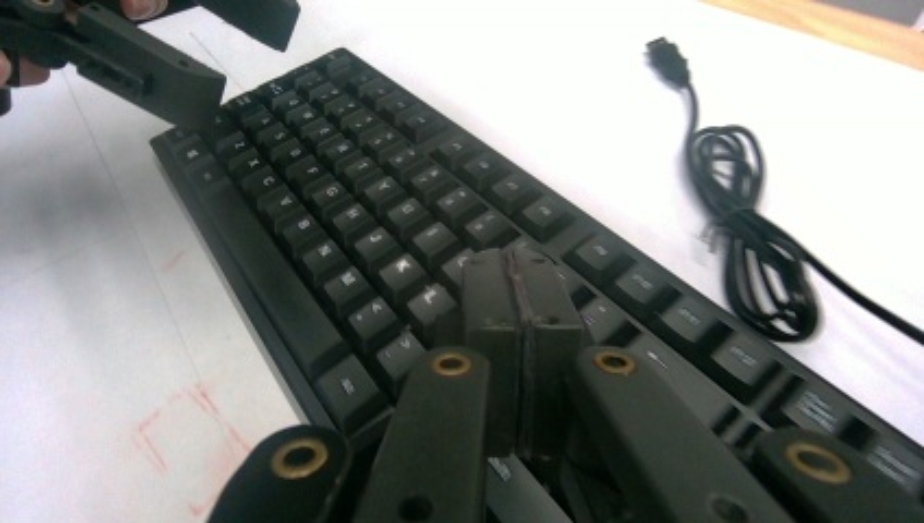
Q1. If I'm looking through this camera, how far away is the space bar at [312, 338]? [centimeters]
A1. 16.4

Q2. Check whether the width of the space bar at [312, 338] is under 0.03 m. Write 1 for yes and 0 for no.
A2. 1

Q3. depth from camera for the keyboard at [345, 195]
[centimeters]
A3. 20.7

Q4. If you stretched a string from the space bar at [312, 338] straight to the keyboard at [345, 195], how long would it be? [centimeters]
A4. 7.0

